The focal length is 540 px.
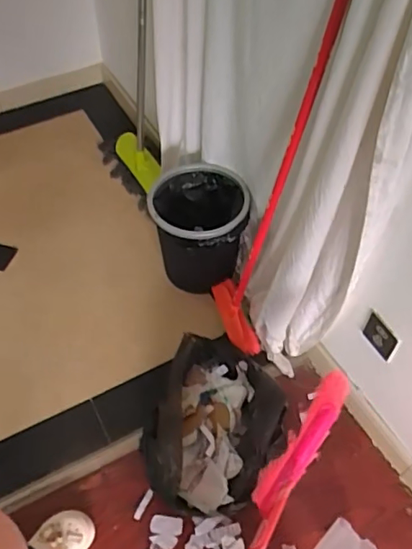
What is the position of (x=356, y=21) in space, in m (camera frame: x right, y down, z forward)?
(0.215, -0.361, 0.780)

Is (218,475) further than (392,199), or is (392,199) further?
(218,475)

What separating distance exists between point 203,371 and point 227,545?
1.328ft

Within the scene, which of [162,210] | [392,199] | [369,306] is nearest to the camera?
[392,199]

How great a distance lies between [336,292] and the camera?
1.209 metres

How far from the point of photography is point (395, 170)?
0.836m

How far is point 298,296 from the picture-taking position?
123.7cm

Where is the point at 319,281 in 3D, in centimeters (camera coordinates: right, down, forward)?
(24.7, 1.5, 118.2)

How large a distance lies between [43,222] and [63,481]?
822 millimetres

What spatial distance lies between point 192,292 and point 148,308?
0.144 metres

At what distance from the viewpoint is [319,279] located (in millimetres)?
1178

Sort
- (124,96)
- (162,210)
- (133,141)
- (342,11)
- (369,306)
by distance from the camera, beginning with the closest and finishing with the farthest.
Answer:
(342,11) → (369,306) → (162,210) → (133,141) → (124,96)

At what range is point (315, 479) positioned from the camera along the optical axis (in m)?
1.269

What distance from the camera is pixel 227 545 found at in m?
1.190

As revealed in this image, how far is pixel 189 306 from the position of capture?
1611 mm

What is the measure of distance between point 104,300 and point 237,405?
0.570 meters

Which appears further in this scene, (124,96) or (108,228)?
(124,96)

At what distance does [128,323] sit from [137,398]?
11.37 inches

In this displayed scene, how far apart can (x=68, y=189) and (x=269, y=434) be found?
1105 mm

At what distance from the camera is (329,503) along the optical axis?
124.2cm

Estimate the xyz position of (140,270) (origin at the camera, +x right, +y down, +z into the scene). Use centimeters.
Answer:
(-20.6, -1.2, 166.8)

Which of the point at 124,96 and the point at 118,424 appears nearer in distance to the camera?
the point at 118,424

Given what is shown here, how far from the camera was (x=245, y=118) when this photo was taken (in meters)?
1.304
